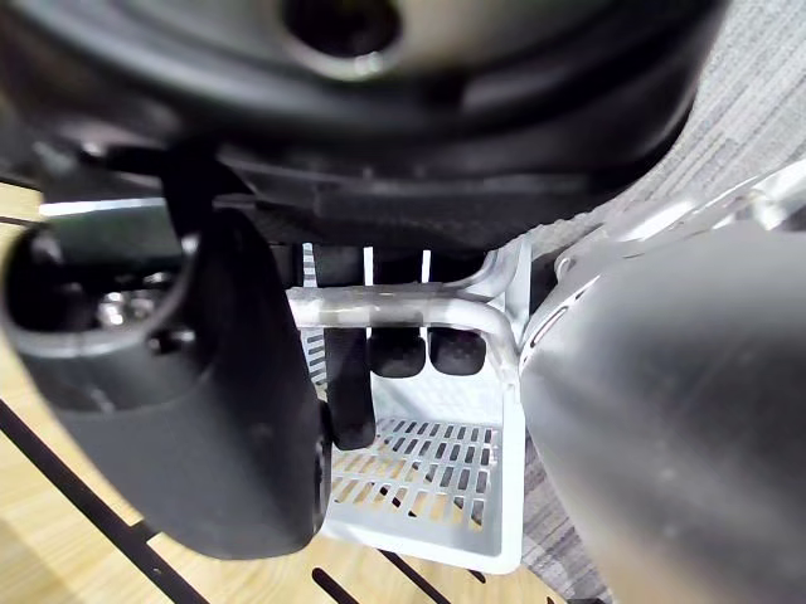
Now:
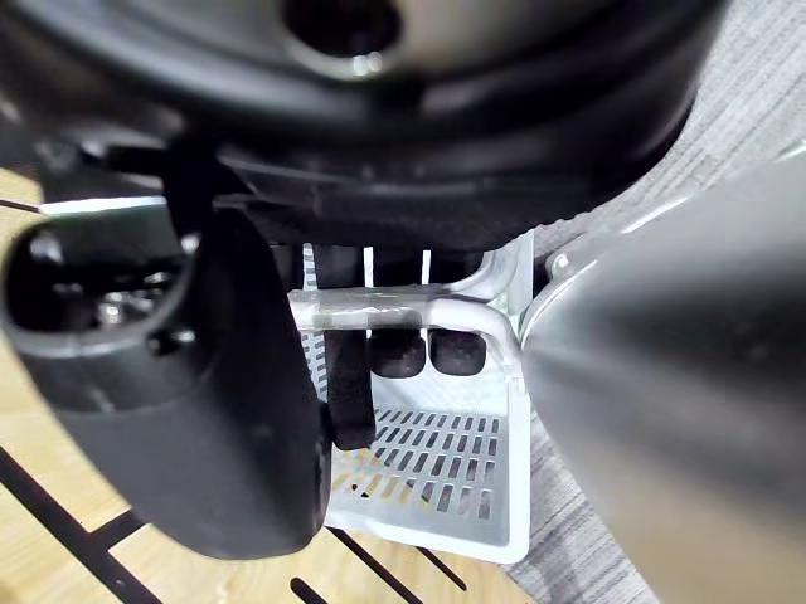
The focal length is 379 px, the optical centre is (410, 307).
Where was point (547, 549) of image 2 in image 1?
[570, 543]
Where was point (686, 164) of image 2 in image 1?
[705, 149]
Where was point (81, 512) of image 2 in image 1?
[122, 508]
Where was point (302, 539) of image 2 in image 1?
on the gripper
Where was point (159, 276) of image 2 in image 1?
on the gripper
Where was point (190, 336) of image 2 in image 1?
on the gripper
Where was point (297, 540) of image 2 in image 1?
on the gripper
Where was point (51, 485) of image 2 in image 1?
[95, 484]
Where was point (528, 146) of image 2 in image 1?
on the gripper
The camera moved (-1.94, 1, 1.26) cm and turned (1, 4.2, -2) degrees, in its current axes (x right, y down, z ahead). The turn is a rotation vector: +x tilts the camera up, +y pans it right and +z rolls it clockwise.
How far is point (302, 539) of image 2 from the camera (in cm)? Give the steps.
Same point in image 1: it moves with the camera, so can't triangulate
Estimated depth: about 7.7 cm
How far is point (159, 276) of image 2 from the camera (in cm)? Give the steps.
Same point in image 1: it moves with the camera, so can't triangulate
Estimated depth: about 4.5 cm
